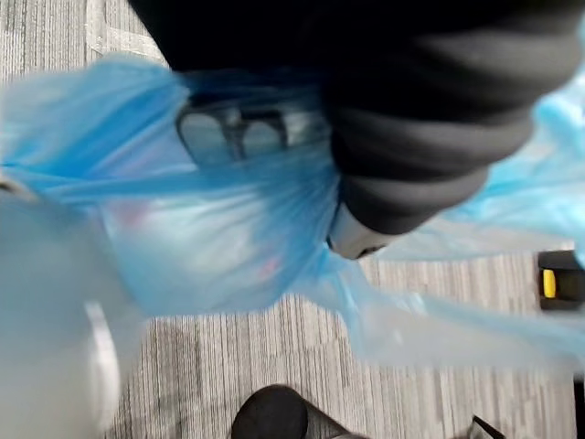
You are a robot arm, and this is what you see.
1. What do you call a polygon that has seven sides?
A polygon with seven sides is called a heptagon.
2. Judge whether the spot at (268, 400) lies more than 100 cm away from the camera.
No.
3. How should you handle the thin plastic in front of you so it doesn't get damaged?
Grip a gathered fold of it and move slowly, because thin plastic can stretch or tear.
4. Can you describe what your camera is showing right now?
A translucent blue plastic bag stretches across the view, with a black ribbed part in front of it. Behind them is a grey, streaky carpeted floor, with a few dark objects near the edges. Parts of the picture are blurred.
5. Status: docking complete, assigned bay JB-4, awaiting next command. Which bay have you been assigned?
Bay JB-4
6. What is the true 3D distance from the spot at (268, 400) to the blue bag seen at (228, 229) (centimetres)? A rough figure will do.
62 cm.
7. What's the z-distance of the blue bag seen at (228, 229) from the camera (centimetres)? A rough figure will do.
12 cm.
